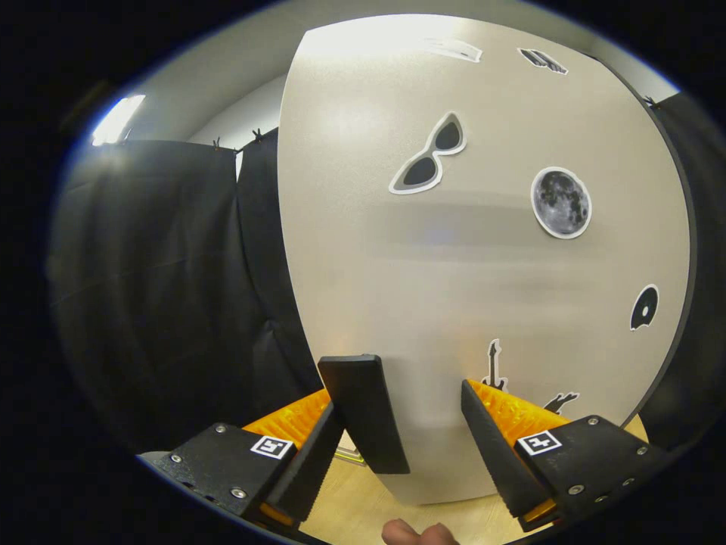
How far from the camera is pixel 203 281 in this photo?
0.80 metres

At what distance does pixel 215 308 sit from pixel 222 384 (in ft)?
1.16

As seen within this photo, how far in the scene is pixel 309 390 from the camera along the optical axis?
37.45 inches

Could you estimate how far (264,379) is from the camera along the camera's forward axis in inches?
35.50

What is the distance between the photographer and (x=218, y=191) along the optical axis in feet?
2.77

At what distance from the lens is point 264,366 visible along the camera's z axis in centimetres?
91.2

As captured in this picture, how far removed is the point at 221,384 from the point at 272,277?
22.05 inches

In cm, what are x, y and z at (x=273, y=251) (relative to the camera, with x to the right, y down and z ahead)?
(-33.2, -8.8, 87.0)

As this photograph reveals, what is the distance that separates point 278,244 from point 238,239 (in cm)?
21.4

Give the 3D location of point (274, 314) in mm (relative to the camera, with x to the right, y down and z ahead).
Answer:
(-361, 186, 938)

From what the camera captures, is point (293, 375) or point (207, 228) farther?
point (293, 375)

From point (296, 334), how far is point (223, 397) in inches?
19.03

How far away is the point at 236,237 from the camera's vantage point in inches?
35.37

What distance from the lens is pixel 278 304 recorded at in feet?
3.00

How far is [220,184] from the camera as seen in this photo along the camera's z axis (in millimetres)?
849
